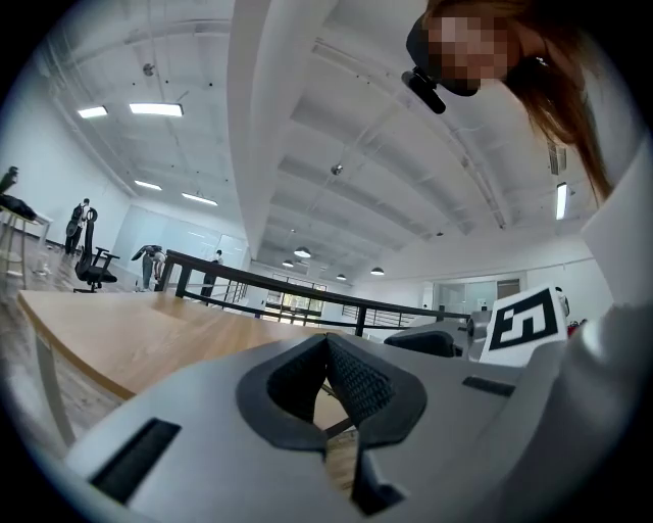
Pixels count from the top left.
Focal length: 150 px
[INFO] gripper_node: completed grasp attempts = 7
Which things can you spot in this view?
I can spot a wooden table, a dark railing, a black office chair, ceiling lights, a black-and-white square marker and several people.

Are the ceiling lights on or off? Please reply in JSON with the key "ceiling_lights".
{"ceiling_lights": "on"}

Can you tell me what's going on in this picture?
A fisheye view from a gripper looks across a wooden table and a dark railing in a bright, high-ceilinged room, with a long-haired person leaning in at the top right and other people in the background.

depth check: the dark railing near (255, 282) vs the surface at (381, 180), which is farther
The surface at (381, 180).

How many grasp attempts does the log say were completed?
The log says 7 grasp attempts were completed.

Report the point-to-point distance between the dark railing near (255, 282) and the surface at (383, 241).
5.70 metres.

